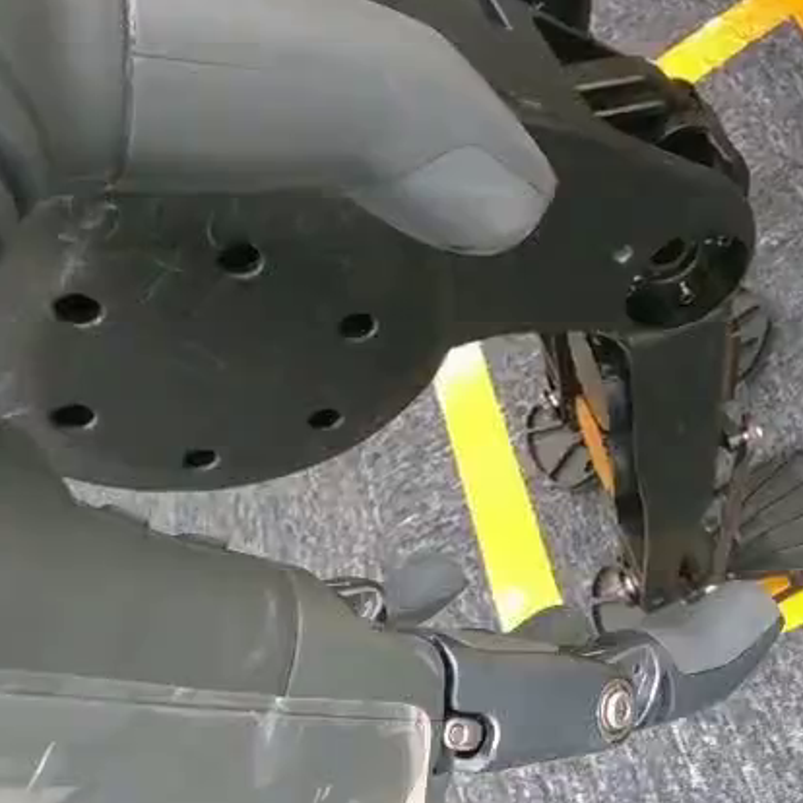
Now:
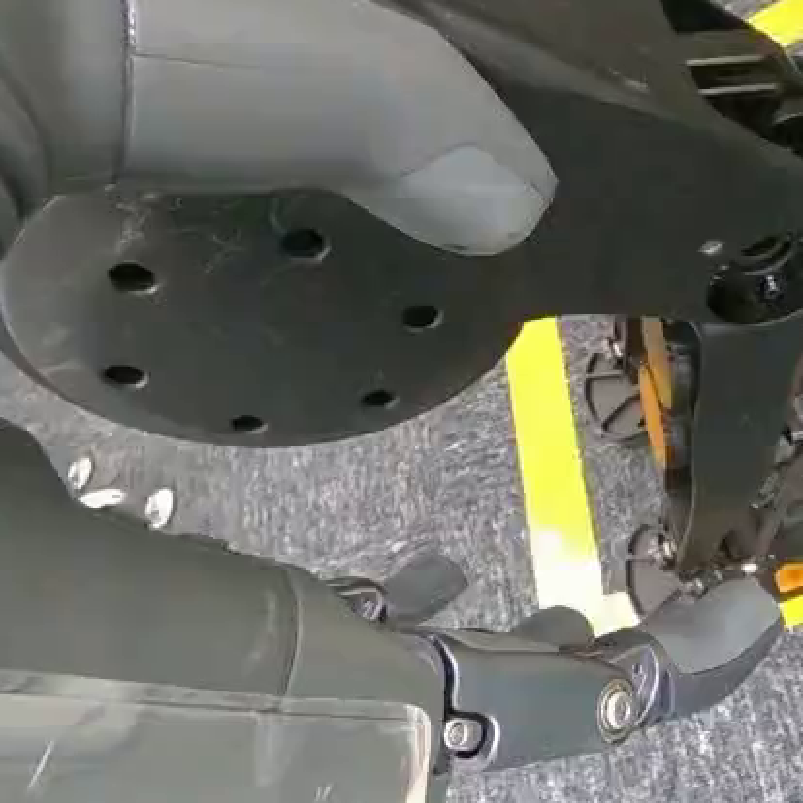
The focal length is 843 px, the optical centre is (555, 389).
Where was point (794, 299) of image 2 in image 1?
[708, 299]
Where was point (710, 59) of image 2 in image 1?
[597, 82]
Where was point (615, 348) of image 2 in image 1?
[552, 398]
